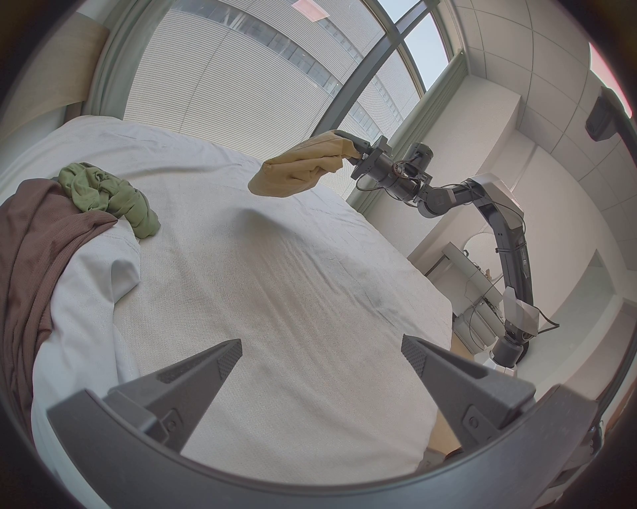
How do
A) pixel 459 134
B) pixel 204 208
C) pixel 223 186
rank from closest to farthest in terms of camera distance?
1. pixel 204 208
2. pixel 223 186
3. pixel 459 134

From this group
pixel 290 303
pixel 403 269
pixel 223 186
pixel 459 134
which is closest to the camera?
pixel 290 303

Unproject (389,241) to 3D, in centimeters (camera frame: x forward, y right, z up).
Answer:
(201.8, 86.7, 17.3)

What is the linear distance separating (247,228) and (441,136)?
95.26 inches

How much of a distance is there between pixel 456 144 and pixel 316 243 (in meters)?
2.230

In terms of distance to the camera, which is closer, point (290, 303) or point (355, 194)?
point (290, 303)

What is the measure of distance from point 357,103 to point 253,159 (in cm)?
107.1

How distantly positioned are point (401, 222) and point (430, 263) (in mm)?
857

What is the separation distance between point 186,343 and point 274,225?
35.1 centimetres

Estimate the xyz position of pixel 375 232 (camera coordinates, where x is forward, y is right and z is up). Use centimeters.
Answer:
(114.9, 38.9, 15.4)

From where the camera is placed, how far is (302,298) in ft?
1.019

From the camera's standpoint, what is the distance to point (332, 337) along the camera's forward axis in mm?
278

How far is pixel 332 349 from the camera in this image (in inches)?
10.10

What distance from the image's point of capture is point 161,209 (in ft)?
0.838

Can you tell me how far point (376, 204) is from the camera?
208.5cm

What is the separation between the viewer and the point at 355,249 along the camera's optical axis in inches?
25.55

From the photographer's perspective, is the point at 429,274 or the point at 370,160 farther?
the point at 429,274

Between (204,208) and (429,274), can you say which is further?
(429,274)

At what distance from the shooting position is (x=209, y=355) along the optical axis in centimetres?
6.6

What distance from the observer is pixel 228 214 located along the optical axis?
36.8cm

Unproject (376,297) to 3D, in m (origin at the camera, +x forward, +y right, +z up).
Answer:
(0.460, 0.163, -0.119)

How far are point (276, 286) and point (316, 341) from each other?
116 mm

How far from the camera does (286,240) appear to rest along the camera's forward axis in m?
0.430
